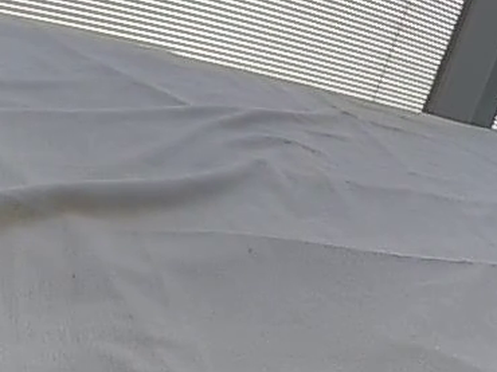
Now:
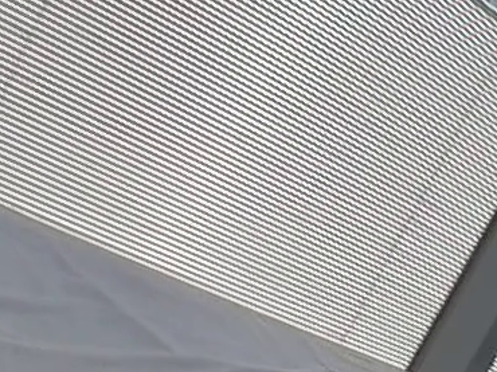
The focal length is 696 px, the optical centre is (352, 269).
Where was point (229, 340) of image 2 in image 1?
[240, 98]
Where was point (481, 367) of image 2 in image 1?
[493, 106]
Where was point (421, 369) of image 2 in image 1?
[435, 118]
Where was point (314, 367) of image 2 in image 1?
[327, 114]
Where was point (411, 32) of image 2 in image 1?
out of view
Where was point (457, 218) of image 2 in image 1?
out of view
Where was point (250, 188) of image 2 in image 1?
out of view
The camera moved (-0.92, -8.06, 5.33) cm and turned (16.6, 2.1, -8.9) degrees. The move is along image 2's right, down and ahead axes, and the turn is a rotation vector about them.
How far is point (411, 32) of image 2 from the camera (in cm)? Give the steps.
Same point in image 1: out of view, so can't triangulate
Estimated depth ≈ 126.5 cm
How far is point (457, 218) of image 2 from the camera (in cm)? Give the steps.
Same point in image 1: out of view, so can't triangulate
Estimated depth ≈ 146.1 cm
